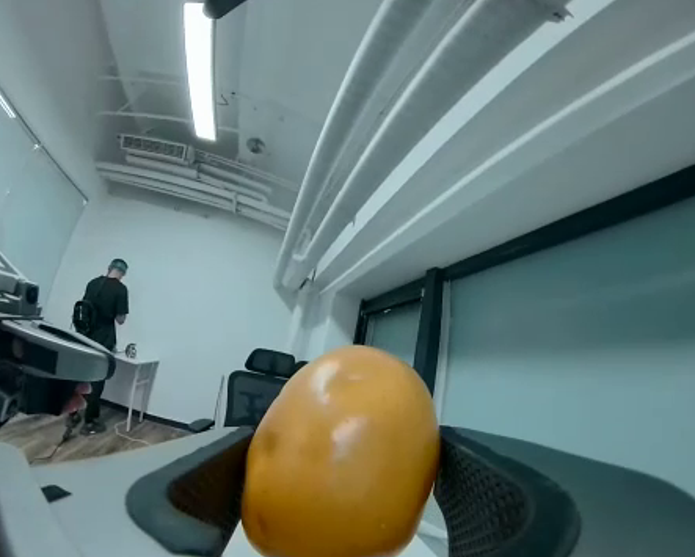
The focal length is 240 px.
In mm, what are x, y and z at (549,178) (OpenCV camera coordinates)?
(601, -321, 570)

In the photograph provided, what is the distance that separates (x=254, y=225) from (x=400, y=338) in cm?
265.0

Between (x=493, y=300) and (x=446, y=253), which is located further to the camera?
(x=446, y=253)

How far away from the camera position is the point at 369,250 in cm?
168.7

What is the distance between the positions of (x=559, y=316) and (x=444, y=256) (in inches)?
24.09

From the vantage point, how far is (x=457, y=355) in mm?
1064

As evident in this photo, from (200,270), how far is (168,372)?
1323 millimetres

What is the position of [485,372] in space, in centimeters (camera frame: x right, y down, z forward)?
(59.6, 39.0, 87.7)

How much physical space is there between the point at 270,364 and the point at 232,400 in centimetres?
36.3

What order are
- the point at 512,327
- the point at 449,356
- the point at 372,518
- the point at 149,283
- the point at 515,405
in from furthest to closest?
the point at 149,283 > the point at 449,356 > the point at 512,327 > the point at 515,405 > the point at 372,518

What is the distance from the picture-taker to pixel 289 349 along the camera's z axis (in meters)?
2.500

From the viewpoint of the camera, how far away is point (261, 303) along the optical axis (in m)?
2.964

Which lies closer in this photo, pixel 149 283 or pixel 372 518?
pixel 372 518

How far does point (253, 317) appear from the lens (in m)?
2.876

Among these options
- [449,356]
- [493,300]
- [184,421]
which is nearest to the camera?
[493,300]

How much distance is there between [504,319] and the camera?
2.901 ft

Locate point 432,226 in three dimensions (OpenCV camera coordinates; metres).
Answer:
(0.363, -0.228, 0.994)

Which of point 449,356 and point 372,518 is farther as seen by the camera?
point 449,356

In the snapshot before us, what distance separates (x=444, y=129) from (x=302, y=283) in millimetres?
2126

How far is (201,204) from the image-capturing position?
302.9cm

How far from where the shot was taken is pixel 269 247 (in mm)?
3233

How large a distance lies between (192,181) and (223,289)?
1398 millimetres

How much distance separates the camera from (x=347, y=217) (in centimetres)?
138.1
